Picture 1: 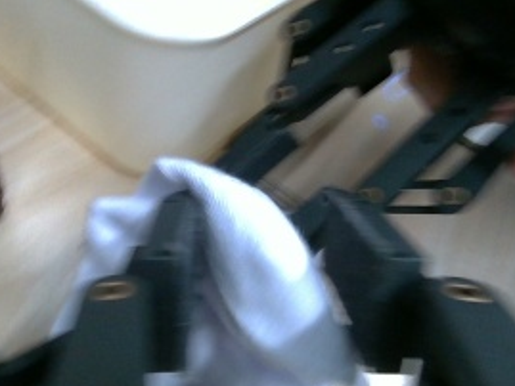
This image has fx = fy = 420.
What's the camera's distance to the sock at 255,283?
~89 mm.
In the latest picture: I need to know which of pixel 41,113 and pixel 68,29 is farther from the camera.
Pixel 41,113.
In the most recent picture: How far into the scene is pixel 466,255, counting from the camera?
~206 mm.
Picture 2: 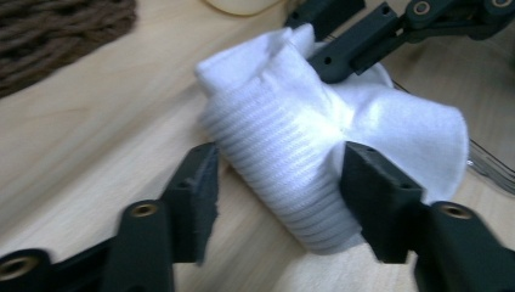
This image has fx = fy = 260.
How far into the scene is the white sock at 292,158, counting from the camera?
~99 mm.
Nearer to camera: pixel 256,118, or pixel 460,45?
Pixel 256,118.
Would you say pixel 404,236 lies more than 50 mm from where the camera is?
Yes.
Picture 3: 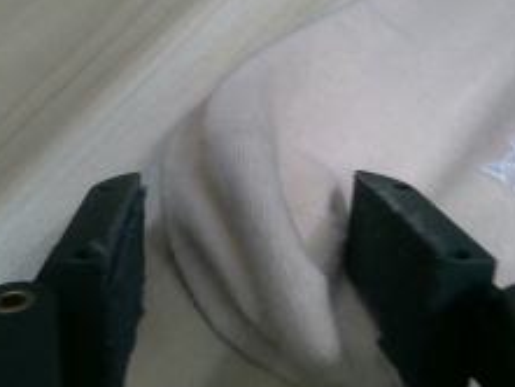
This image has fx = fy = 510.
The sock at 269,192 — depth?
~91 mm.
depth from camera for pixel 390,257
~84 mm.
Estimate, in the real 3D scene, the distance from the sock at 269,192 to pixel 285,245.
~10 mm.
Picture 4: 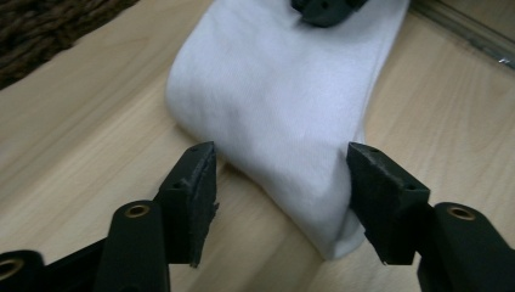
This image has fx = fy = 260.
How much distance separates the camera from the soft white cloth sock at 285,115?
~93 mm.
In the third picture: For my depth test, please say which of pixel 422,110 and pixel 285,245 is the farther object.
Pixel 422,110.
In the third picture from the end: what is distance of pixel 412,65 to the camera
~193 mm.
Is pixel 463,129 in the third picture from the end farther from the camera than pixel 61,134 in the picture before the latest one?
No.
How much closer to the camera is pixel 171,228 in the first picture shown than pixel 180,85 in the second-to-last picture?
46 mm.
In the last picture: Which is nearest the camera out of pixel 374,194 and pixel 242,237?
Pixel 374,194.
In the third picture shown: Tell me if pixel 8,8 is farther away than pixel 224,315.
Yes.
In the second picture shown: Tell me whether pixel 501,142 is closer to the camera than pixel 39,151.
No.
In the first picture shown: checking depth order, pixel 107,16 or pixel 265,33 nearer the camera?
Pixel 107,16.
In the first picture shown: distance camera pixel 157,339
~72 mm.
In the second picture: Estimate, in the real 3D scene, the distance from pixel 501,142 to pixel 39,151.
~261 mm.
